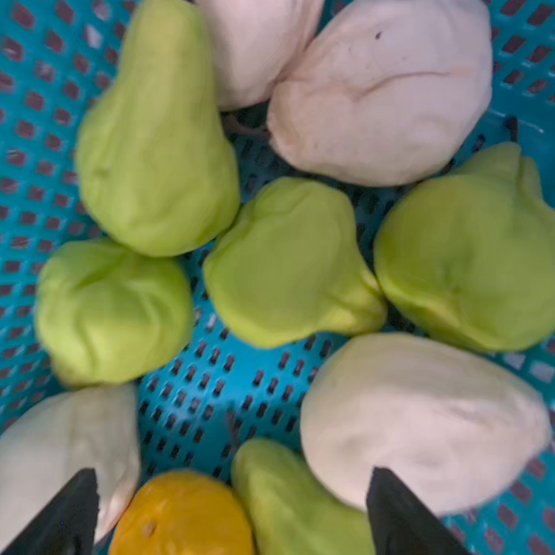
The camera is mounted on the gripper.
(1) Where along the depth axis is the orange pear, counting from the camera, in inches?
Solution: Maybe 6.5 inches.
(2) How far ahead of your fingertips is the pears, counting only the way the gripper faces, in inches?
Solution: About 2.7 inches along the axis.
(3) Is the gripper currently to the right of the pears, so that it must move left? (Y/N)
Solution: N
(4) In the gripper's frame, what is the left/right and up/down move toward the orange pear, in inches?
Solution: You'd go 0.9 inches to the left and 3.3 inches down.
